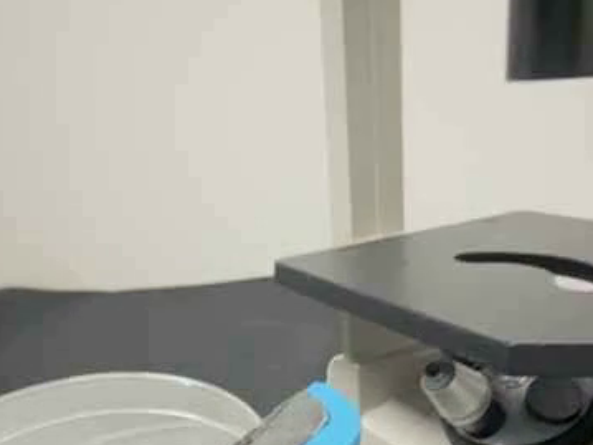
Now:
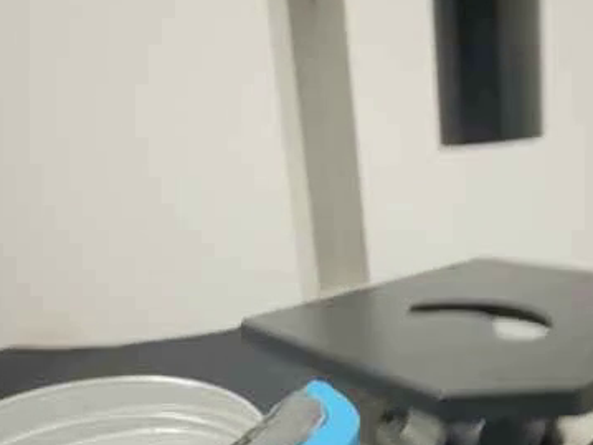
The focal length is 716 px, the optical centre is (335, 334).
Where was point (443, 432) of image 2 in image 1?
[488, 389]
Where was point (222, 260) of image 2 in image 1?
[235, 208]
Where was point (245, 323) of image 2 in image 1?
[278, 265]
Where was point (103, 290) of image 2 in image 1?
[112, 233]
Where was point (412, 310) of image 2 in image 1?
[458, 259]
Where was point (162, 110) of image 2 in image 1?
[179, 47]
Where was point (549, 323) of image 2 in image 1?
out of view
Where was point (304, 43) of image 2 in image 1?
out of view
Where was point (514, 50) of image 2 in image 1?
out of view
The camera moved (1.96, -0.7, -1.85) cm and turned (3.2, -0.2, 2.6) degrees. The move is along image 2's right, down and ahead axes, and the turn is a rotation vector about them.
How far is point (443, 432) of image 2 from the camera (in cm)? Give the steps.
Same point in image 1: (488, 389)
Lens distortion: small
Without the rotation = (488, 389) rotated by (-3.2, 0.2, -2.6) degrees = (495, 422)
Shift in x = 495 − 443 = 52 px
Pixels from centre = 495 − 335 = 160 px
Depth = (focal length × move right − pixels from centre × move ahead) ÷ shift = (716 × 1.96 − 160 × (-1.85)) ÷ 52 = (1403.36 − (-296)) ÷ 52 = 1699.36 ÷ 52 = 32.7 cm
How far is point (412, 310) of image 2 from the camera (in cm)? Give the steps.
Same point in image 1: (458, 259)
Lens distortion: small
Without the rotation = (458, 259) rotated by (-3.2, 0.2, -2.6) degrees = (457, 294)
Shift in x = 457 − 412 = 45 px
Pixels from centre = 457 − 335 = 122 px
Depth = (focal length × move right − pixels from centre × move ahead) ÷ shift = (716 × 1.96 − 122 × (-1.85)) ÷ 45 = (1403.36 − (-225.7)) ÷ 45 = 1629.06 ÷ 45 = 36.2 cm
